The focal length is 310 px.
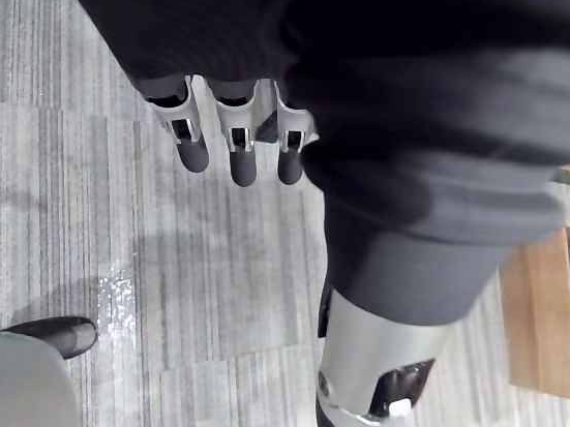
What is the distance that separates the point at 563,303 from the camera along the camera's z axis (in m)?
0.963

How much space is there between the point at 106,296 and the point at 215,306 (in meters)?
0.187

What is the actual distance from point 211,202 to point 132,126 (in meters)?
0.200

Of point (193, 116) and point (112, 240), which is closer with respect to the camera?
point (193, 116)

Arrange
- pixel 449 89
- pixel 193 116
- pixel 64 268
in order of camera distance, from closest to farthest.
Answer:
pixel 449 89 < pixel 193 116 < pixel 64 268

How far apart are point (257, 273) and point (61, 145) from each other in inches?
16.46

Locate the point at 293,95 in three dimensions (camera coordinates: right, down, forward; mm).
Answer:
(2, -24, 66)

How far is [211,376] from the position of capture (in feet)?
1.970

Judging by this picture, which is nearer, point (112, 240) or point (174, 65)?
point (174, 65)

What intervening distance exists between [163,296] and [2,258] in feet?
0.797

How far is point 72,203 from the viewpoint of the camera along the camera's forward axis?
0.565m

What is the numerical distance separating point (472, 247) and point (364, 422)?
55 millimetres

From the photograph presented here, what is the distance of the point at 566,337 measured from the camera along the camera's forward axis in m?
0.948

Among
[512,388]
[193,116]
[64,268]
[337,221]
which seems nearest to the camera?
[337,221]

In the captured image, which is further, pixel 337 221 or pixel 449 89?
pixel 337 221

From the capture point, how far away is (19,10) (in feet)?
1.913

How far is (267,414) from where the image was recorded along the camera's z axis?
62.9cm

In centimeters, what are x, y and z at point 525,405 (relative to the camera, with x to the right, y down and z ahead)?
(86.0, 69.0, 105.5)

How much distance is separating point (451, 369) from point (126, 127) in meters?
1.044

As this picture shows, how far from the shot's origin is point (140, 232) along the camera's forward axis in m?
0.596

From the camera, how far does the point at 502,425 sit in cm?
96.5

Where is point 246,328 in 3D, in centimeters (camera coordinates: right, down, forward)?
(-7.7, 23.5, 64.1)

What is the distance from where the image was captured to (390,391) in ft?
0.245
